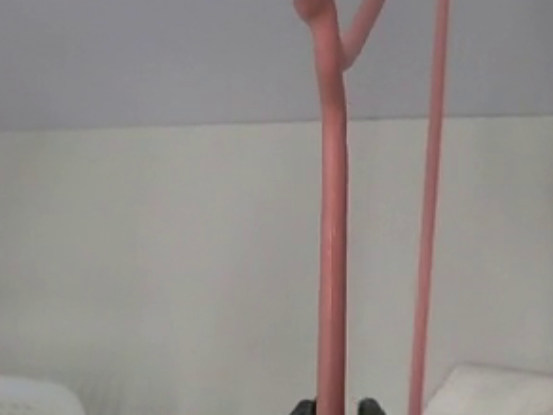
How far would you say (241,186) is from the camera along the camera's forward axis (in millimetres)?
642

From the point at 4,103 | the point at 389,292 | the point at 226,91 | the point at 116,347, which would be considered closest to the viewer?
the point at 389,292

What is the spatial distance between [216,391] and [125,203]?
20.2 centimetres

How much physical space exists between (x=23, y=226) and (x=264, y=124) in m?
0.23

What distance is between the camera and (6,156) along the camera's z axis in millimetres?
739

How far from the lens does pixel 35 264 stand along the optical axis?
662 mm

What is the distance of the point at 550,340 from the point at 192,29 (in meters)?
0.35

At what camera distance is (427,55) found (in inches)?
22.27

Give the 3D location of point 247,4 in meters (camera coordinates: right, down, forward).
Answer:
(-0.019, -0.142, 0.557)

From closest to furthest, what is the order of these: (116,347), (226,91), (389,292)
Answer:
(389,292) < (116,347) < (226,91)

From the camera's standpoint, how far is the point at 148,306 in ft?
1.99

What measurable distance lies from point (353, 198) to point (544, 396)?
0.731 feet

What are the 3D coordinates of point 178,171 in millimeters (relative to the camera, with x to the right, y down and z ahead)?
(-84, -29, 670)

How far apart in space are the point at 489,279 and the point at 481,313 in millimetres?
28

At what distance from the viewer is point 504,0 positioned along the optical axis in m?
0.51

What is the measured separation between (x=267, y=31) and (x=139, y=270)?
21.7cm

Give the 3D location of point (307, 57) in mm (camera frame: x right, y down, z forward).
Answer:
(25, -113, 590)

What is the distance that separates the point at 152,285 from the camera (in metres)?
0.62

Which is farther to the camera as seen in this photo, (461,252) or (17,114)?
(17,114)

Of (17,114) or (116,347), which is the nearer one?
(116,347)

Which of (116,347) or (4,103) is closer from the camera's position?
(116,347)

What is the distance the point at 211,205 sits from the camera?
0.64 m

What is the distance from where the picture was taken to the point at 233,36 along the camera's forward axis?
587 mm
